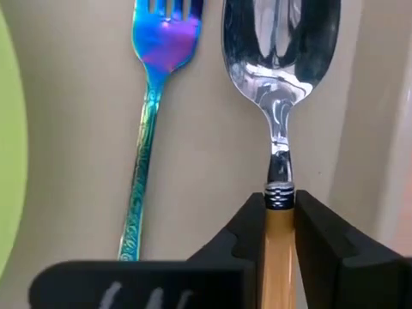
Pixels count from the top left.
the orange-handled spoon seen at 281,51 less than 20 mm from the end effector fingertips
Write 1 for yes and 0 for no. 0
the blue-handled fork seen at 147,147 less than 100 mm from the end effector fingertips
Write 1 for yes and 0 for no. 1
